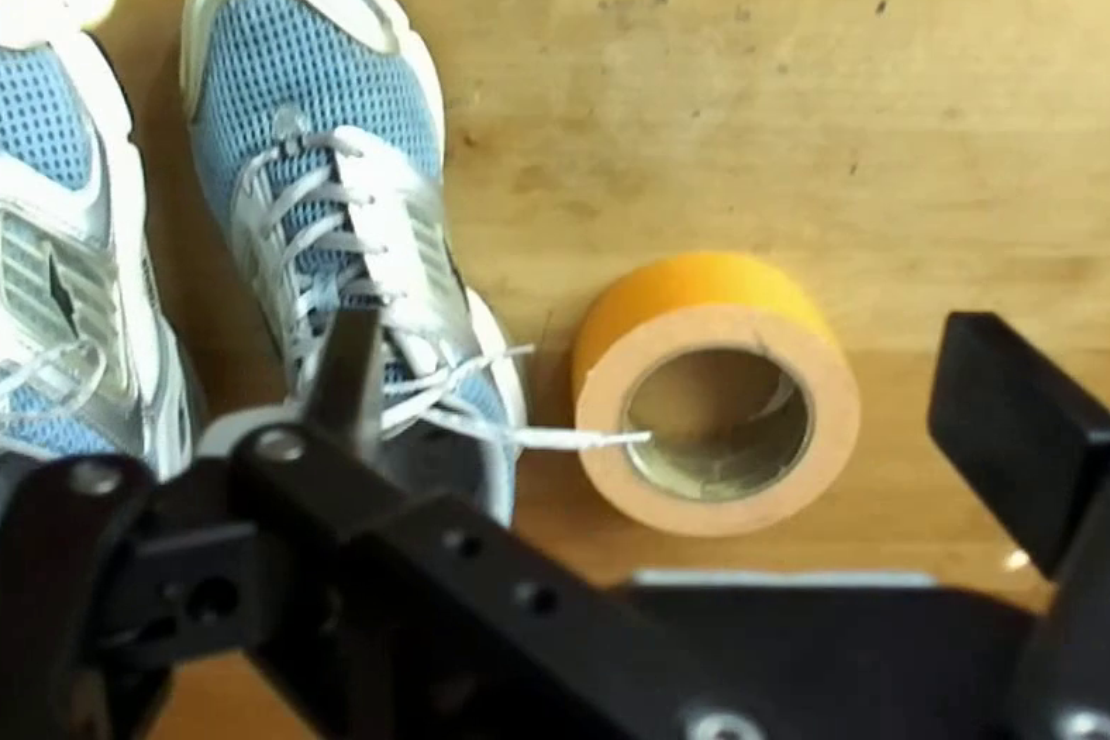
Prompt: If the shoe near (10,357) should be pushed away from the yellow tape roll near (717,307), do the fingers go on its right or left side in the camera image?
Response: right

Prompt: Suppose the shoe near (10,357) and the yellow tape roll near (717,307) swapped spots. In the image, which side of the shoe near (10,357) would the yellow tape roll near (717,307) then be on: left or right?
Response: left

